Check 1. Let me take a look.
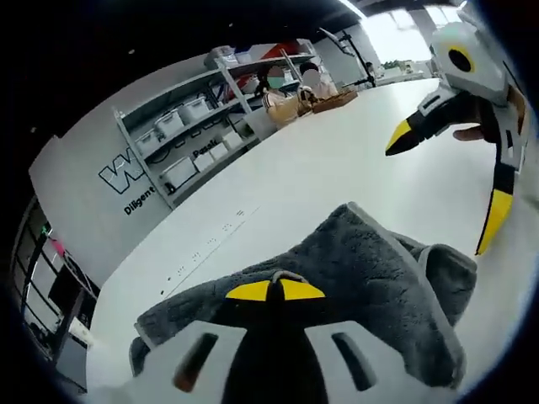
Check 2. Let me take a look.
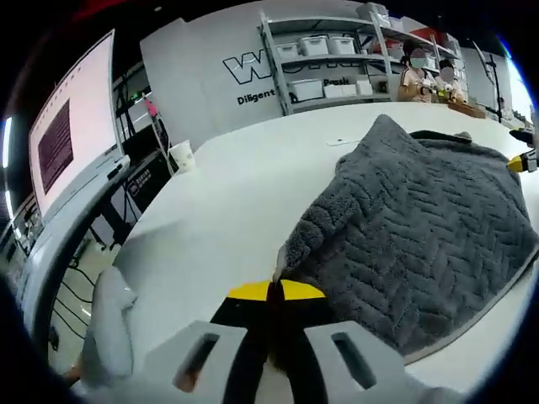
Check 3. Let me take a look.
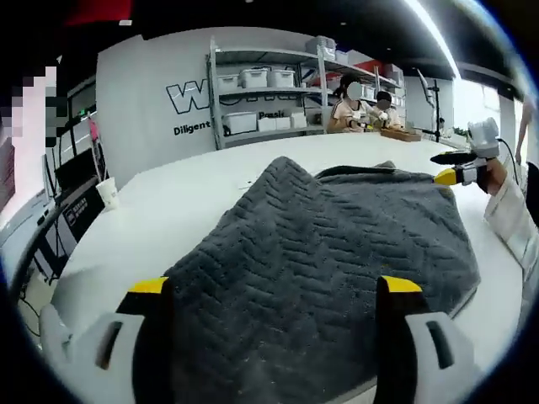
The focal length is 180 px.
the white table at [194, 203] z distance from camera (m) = 0.3
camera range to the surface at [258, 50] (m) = 1.6
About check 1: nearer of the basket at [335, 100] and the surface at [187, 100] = basket at [335, 100]
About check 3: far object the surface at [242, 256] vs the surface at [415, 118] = surface at [415, 118]
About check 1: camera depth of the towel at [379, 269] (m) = 0.1
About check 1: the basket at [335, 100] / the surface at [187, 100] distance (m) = 2.3
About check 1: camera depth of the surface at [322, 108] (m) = 1.0
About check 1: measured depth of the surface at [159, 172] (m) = 2.1
